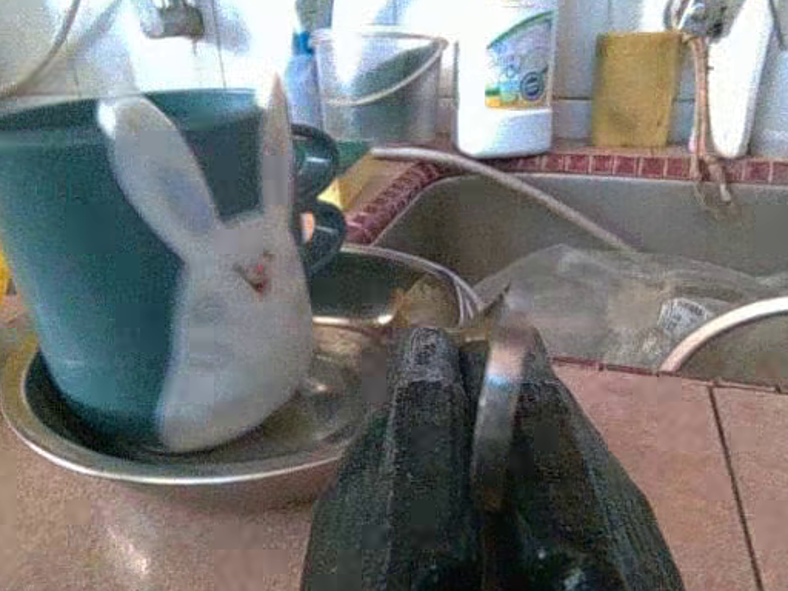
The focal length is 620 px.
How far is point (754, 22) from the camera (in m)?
0.447
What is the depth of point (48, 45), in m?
0.679
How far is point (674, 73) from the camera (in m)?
0.506
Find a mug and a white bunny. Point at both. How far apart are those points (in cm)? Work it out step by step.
Mug: at (170, 311), depth ≈ 15.0 cm
White bunny: at (242, 320), depth ≈ 16.3 cm
Gap in the image plane ≈ 1.4 cm
Depth gap = 16.3 - 15.0 = 1.3 cm
Straight-line distance = √(gap in the image plane² + depth gap²) = √(1.4² + 1.3²) = 1.9 cm
